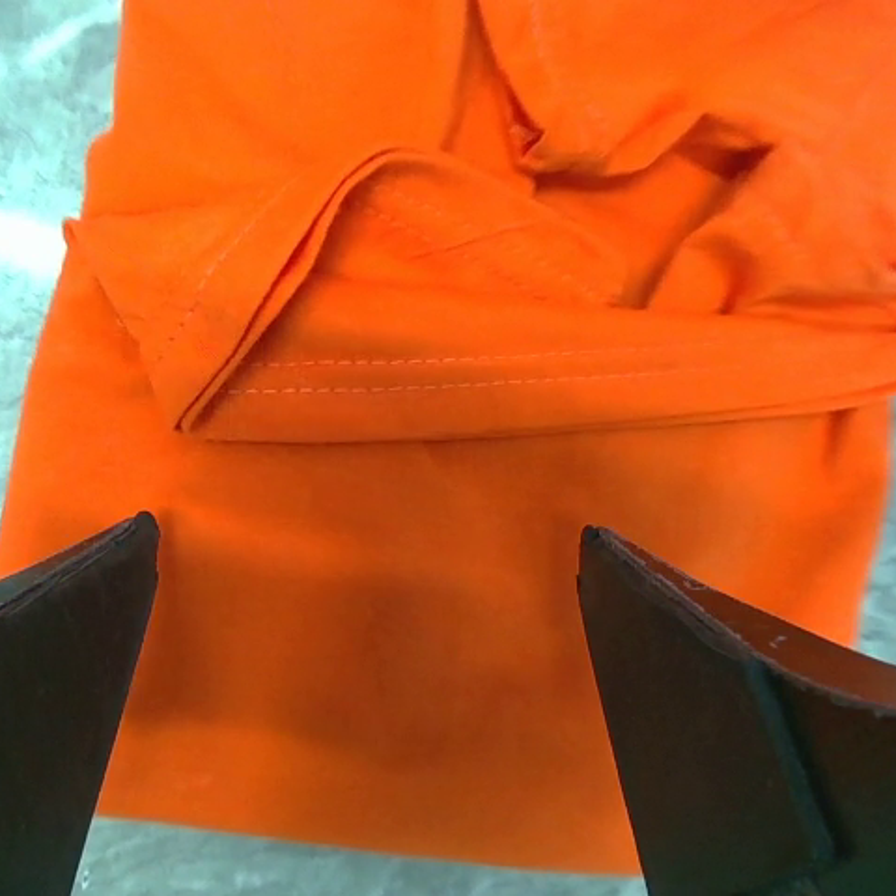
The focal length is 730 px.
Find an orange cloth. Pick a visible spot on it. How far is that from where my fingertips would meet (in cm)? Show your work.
Where the fingertips would meet: pixel (365, 539), depth ≈ 14.9 cm
Orange cloth: pixel (441, 284), depth ≈ 16.6 cm
Ahead = object depth - fingertip depth = 16.6 - 14.9 = 1.7 cm
Right of the fingertips ≈ 1.6 cm
Down from the fingertips ≈ -5.6 cm
Total distance = sqrt(ahead^2 + right^2 + down^2) = sqrt(1.7^2 + 1.6^2 + (-5.6)^2) = 6.1 cm
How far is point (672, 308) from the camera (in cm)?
17.5
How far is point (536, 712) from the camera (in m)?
0.182
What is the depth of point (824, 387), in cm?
17.6
